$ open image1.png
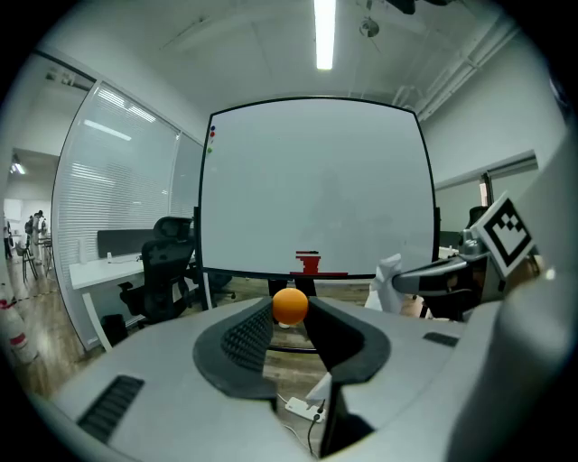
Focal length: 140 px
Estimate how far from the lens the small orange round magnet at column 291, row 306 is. about 10.7 centimetres
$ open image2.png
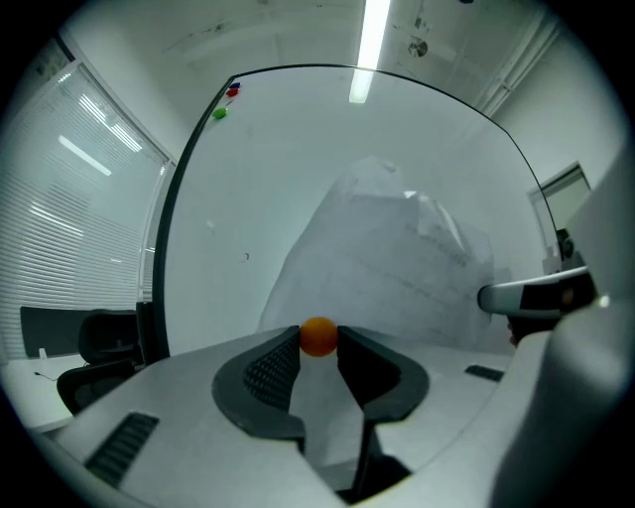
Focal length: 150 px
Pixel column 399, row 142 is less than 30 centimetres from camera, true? yes
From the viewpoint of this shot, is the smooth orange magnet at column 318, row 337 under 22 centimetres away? yes
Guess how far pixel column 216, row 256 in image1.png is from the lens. about 61.5 centimetres
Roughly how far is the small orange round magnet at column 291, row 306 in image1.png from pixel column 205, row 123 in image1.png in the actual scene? about 298.4 centimetres
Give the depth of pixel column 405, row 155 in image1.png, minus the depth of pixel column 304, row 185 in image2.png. 34.8 centimetres
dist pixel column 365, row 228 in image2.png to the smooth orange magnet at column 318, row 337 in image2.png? about 9.9 centimetres
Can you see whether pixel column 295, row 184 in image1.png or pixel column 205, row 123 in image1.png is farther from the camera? pixel column 205, row 123 in image1.png
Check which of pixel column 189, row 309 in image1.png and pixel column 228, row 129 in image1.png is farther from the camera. pixel column 189, row 309 in image1.png
